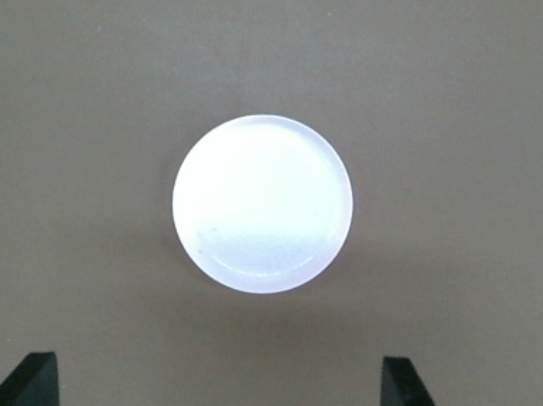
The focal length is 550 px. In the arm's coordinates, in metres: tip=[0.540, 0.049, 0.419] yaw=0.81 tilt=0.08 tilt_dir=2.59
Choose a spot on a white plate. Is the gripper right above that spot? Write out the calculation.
White plate: pixel (262, 195)
Spot straight below the gripper: (254, 212)
Offset right in the image ≈ 0.009 m
Offset up in the image ≈ 0.017 m
Image right, in the arm's axes = (cos(yaw), sin(yaw)) = (cos(0.81), sin(0.81)) = (0.689, 0.724)
Image up, in the arm's axes = (-sin(yaw), cos(yaw)) = (-0.724, 0.689)
Move = offset right × image right + offset up × image up = 0.009 × (0.689, 0.724) + 0.017 × (-0.724, 0.689) = (-0.006, 0.018) m
Target = tip + move = (0.540, 0.049) + (-0.006, 0.018) = (0.534, 0.067) m
Distance to move = √((-0.006)² + 0.018²) = 0.019 m
Lined up (within 0.02 m)? 0.019 < 0.02, so yes
